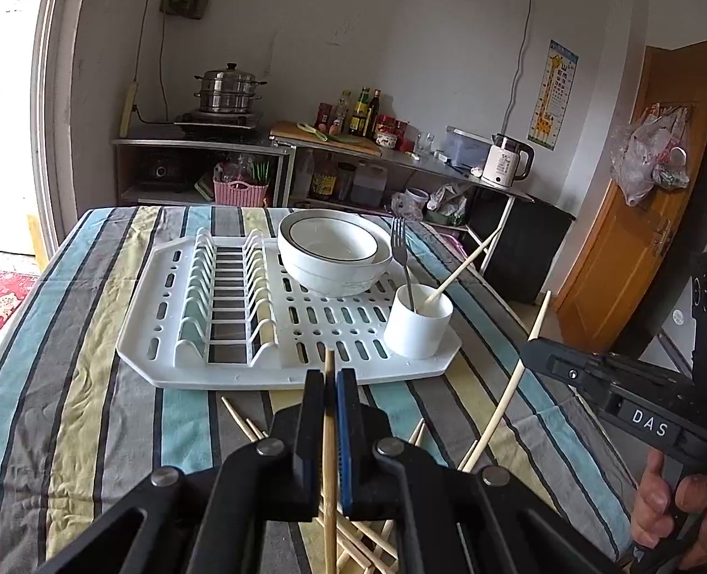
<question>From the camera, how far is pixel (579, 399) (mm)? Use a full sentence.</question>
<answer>From where the picture was taken, pixel (579, 399) is about 397 mm away.</answer>
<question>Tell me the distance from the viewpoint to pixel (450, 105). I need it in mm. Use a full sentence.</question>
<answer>The camera's distance to pixel (450, 105) comes out to 1570 mm.</answer>
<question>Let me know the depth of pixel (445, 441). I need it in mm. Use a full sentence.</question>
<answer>Seen from the camera, pixel (445, 441) lies at a depth of 308 mm.</answer>
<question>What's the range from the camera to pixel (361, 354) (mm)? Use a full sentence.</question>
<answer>Looking through the camera, pixel (361, 354) is about 378 mm away.</answer>
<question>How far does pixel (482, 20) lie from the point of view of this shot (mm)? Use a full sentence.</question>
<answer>Pixel (482, 20) has a depth from the camera of 1310 mm.</answer>
